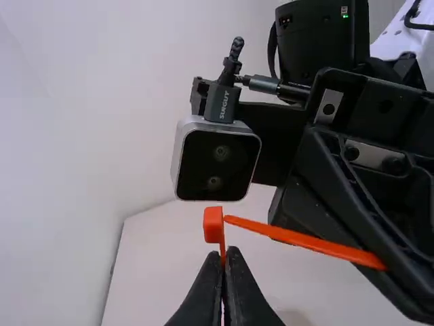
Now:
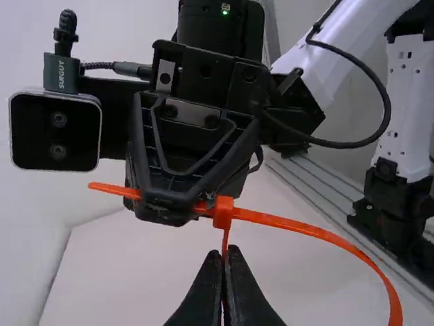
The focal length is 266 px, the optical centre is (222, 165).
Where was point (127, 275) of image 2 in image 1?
[180, 262]
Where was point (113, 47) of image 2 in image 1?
[159, 50]
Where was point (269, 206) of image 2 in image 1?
hidden
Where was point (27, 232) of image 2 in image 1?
[90, 223]
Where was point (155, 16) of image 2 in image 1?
[197, 18]
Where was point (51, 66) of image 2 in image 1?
moved
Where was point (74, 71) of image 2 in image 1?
moved
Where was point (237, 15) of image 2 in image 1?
moved
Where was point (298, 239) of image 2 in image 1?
hidden
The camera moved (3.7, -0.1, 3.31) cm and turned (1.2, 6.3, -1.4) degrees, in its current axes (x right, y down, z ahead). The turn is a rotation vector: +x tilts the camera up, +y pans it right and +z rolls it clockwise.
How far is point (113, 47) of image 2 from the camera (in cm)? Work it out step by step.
In image 1: (159, 50)
Lens distortion: small
Corrected for the turn = (159, 50) rotated by (-1.2, -6.3, 1.4) degrees = (131, 51)
Shift in x = 131 - 113 = 18 px
Pixels from centre = 131 - 222 = -91 px
Depth = (focal length * move right - pixels from centre * move ahead) / shift = (266 * 3.7 - (-91) * 3.31) / 18 = (984.2 - (-301.21)) / 18 = 1285.41 / 18 = 71.4 cm
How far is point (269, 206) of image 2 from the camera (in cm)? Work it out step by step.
In image 1: hidden, so can't triangulate
Estimated depth ≈ 71.7 cm
